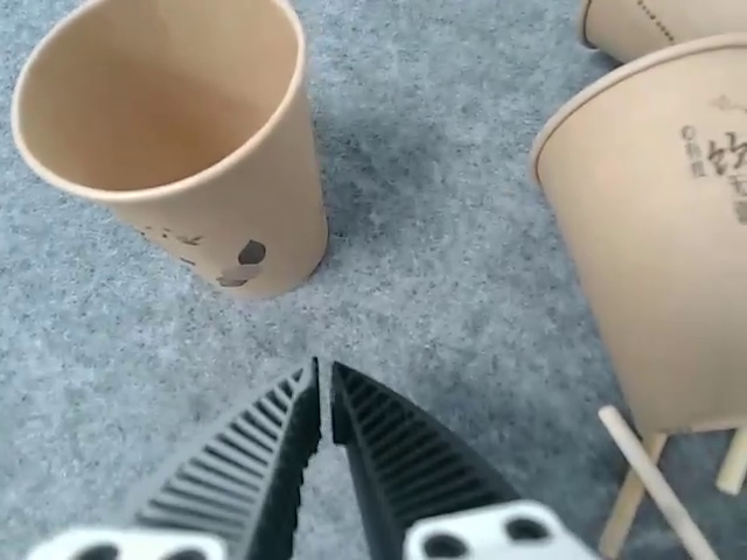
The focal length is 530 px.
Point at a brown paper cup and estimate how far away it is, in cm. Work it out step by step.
Location: (639, 162)
Edges: (639, 58), (639, 427)
Apparent span = 427 − 58 = 369 px
Actual span ≈ 8.3 cm
Depth = focal length × actual span ÷ apparent span = 530 × 8.3 ÷ 369 = 11.9 cm
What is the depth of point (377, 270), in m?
0.17
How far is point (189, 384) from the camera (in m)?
0.17
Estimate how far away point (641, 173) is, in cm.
11.7
